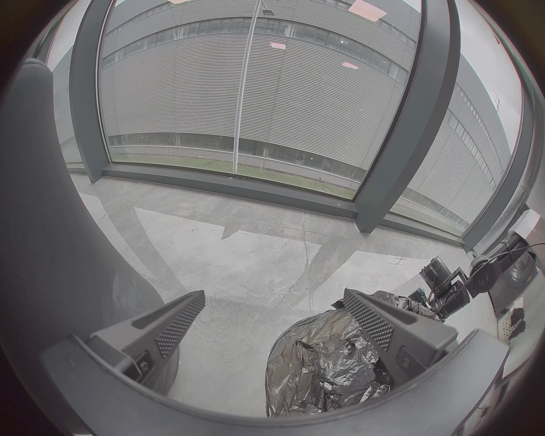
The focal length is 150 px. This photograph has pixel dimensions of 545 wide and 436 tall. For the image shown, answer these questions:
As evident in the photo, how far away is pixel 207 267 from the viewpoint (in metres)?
0.363

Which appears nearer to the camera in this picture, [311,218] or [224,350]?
[224,350]

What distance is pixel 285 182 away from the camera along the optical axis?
2.099 feet

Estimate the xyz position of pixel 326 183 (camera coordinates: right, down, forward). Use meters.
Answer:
(0.239, -0.156, 0.627)

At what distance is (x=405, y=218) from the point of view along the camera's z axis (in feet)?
2.259

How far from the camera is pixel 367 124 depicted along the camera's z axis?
430 mm

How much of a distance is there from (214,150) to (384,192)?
0.693 m

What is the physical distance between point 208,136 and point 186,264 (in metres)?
0.477

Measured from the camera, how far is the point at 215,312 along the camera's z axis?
287mm

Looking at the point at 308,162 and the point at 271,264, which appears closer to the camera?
the point at 271,264

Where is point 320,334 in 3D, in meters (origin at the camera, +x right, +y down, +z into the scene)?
(0.044, 0.107, 0.109)

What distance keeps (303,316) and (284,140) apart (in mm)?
568

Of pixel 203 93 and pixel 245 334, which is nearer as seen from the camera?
pixel 245 334

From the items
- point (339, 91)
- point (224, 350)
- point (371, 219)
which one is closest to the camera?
point (224, 350)

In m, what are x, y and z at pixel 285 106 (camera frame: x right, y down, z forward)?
(0.043, -0.382, 0.428)

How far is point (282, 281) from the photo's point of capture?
0.378m

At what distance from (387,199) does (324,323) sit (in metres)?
0.545

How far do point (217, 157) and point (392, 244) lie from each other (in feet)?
2.924

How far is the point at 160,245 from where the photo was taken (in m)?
0.372

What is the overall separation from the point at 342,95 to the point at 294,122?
19.7cm

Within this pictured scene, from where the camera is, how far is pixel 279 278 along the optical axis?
1.257 feet

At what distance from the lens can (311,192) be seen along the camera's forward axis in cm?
65.2

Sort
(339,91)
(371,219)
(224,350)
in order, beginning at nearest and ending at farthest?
1. (224,350)
2. (339,91)
3. (371,219)
